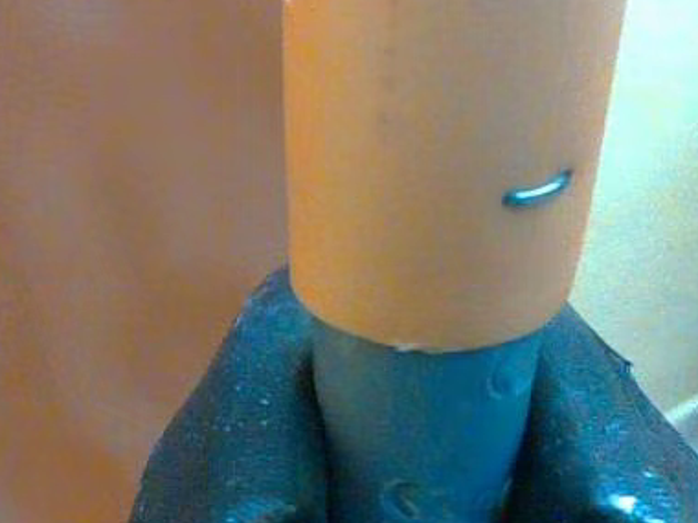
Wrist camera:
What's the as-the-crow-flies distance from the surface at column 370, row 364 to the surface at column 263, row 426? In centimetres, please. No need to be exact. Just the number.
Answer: 1
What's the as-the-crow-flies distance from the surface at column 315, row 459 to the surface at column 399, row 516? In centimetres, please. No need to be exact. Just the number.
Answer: 1
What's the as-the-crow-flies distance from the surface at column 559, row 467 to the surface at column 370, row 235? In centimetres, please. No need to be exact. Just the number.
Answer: 3
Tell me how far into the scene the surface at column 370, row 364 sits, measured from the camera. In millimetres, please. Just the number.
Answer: 61
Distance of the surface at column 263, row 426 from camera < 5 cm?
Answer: no
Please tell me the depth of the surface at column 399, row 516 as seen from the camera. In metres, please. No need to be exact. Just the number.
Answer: 0.07
